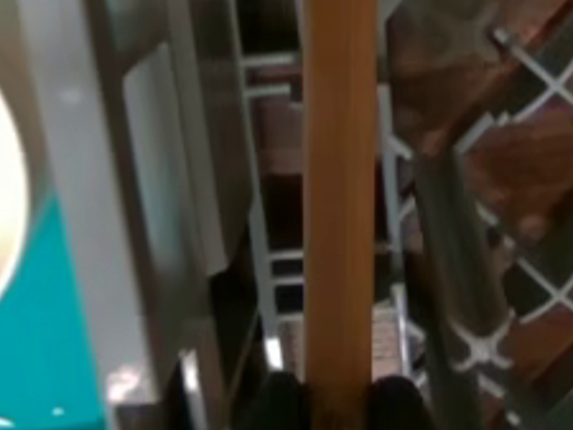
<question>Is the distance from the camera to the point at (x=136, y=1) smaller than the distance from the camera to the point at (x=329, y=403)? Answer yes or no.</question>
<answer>No</answer>
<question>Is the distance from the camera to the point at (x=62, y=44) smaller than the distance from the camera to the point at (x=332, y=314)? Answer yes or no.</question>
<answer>No</answer>
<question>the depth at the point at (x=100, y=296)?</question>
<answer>12.9 centimetres</answer>
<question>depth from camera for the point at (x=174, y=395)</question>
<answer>14.4 centimetres</answer>
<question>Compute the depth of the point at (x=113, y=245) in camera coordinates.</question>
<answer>12.5 centimetres</answer>
